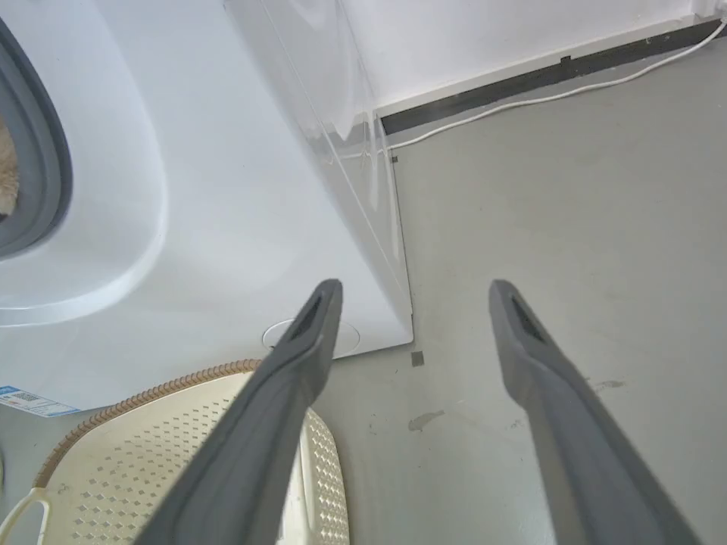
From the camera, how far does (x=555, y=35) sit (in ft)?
2.154

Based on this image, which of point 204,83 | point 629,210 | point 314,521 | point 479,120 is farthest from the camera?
point 479,120

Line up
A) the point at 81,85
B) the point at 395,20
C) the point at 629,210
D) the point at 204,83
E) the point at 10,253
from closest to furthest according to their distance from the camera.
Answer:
1. the point at 204,83
2. the point at 81,85
3. the point at 10,253
4. the point at 629,210
5. the point at 395,20

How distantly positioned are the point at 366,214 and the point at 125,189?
0.653 ft

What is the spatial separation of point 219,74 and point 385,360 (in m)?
0.389

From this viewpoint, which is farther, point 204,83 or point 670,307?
point 670,307

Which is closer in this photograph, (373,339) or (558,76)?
(373,339)

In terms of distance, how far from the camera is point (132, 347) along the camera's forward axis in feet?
1.467

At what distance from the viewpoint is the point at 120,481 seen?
45.1 centimetres

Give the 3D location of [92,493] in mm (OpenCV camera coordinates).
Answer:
(-297, 243, 425)

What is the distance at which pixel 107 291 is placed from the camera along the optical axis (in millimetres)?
381

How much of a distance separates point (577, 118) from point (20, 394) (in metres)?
0.998

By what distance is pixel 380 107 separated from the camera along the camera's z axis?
78.4cm

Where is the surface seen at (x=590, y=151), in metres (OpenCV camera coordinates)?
(0.390, -0.210, 0.594)

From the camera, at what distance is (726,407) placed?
13.16 inches

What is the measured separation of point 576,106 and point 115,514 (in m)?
0.943

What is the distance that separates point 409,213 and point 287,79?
43.8 centimetres

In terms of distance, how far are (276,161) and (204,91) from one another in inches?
2.25

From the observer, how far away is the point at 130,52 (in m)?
0.203

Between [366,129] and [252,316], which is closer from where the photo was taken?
[252,316]

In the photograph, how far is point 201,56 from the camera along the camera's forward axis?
0.205m

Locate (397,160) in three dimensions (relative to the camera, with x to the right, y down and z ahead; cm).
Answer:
(6.9, -23.6, 76.5)

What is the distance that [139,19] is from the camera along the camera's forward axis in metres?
0.191
